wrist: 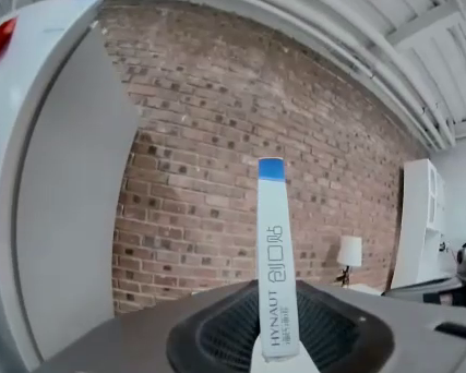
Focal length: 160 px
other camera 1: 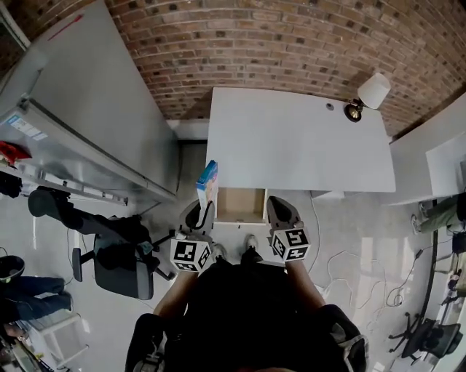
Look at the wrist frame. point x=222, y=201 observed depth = 81 centimetres
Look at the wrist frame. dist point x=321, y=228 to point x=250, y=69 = 110 centimetres
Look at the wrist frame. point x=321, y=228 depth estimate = 91 centimetres
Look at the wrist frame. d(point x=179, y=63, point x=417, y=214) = 214 centimetres
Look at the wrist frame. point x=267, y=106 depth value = 91 centimetres
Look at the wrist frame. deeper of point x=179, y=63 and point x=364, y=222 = Point x=364, y=222
